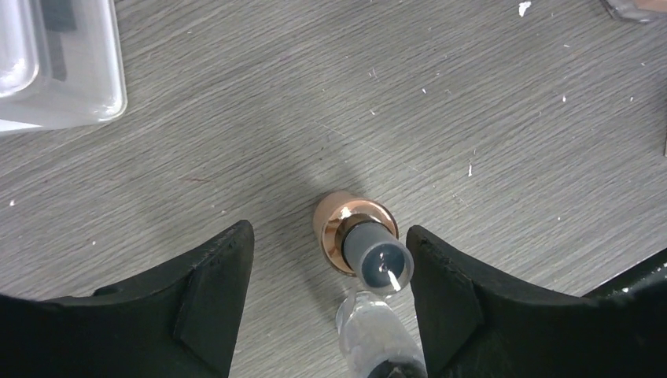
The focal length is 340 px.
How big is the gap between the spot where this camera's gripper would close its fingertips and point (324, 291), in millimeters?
73

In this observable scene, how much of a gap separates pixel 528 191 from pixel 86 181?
0.871ft

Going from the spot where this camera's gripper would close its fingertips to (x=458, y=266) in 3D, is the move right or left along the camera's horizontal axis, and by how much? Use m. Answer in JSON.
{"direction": "right", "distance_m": 0.038}

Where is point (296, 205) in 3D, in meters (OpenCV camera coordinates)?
(-0.021, 0.009, 0.201)

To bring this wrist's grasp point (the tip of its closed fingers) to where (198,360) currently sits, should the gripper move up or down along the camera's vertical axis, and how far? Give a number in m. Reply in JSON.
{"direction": "down", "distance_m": 0.027}

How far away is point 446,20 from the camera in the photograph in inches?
8.05

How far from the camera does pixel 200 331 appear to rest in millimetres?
90

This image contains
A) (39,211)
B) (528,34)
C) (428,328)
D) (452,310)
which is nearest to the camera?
(452,310)

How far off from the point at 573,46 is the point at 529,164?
0.081m

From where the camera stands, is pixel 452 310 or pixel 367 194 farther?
pixel 367 194

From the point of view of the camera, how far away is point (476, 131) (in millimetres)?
212

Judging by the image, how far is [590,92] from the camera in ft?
0.723

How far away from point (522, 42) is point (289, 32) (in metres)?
0.146

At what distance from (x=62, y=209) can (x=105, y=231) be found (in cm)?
2.5

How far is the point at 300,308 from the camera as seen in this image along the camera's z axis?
206mm

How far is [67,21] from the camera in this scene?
0.523 feet

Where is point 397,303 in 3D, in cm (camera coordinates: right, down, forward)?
(4.1, 7.1, 21.4)

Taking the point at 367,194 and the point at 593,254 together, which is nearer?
the point at 367,194

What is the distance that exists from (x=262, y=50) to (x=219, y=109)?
41 mm

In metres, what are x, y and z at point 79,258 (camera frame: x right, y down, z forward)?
(-0.142, 0.038, 0.188)

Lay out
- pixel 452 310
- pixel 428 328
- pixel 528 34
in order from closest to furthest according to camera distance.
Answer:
pixel 452 310, pixel 428 328, pixel 528 34

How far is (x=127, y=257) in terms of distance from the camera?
0.627ft

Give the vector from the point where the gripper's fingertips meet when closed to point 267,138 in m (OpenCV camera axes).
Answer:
(-0.035, -0.048, 0.047)

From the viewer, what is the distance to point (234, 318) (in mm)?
120

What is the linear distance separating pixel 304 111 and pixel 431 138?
0.259 ft

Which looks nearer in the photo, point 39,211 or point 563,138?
point 39,211

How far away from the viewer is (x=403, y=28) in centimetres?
20.2
